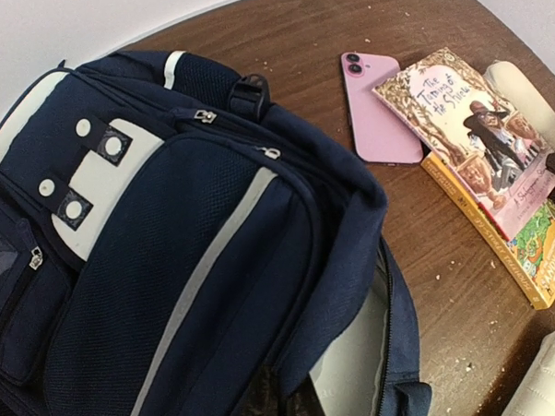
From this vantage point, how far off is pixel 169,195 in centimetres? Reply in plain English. About 19.7 cm.
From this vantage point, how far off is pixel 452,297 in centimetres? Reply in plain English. About 23.7 cm.
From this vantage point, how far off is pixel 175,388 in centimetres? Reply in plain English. About 15.0 cm.
